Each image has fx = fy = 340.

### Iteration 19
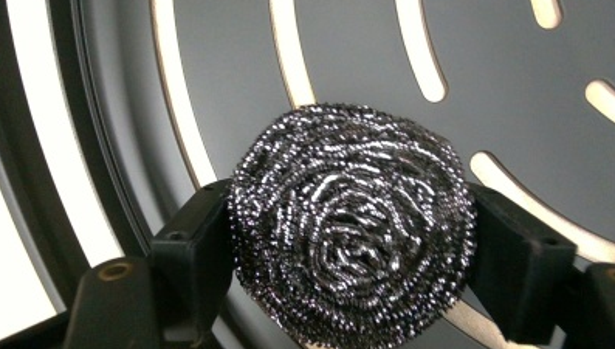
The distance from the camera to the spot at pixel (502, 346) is 11 centimeters.
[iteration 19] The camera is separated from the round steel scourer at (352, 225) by 6 centimeters.

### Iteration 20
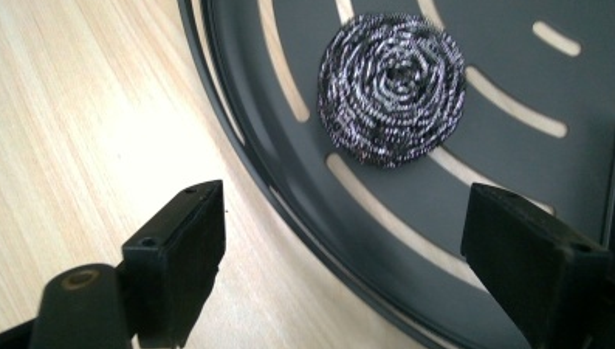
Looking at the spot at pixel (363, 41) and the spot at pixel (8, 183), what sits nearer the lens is the spot at pixel (363, 41).
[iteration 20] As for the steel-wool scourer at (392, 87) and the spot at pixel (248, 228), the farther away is the spot at pixel (248, 228).
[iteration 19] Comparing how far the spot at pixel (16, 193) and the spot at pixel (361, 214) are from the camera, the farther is the spot at pixel (16, 193).
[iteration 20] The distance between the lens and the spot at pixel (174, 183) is 17 centimeters.
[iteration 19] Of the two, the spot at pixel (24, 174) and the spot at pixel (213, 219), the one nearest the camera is the spot at pixel (213, 219).
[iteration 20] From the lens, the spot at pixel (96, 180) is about 18 centimeters away.
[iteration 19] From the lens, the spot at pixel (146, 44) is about 12 centimeters away.
